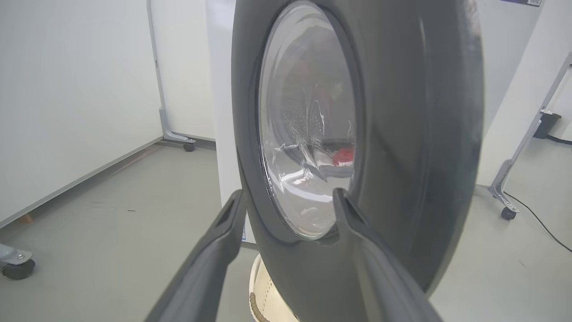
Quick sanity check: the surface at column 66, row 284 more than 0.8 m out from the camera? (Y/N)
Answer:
N
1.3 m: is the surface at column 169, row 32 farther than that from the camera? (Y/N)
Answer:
N
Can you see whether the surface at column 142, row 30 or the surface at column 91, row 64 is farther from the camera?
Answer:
The surface at column 142, row 30
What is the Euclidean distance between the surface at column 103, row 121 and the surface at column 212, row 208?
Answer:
Approximately 0.546 m
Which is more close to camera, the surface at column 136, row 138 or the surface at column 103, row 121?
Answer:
The surface at column 103, row 121
